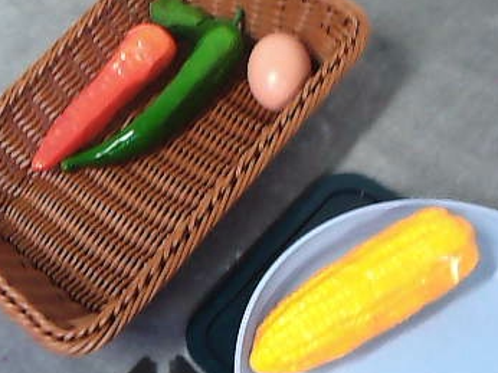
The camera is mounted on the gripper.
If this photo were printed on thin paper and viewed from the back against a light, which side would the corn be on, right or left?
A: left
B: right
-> A: left
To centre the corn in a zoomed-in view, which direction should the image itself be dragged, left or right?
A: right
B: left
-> B: left
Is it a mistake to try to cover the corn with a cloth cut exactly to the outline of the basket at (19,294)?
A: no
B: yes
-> A: no
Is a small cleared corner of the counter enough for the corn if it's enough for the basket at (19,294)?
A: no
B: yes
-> B: yes
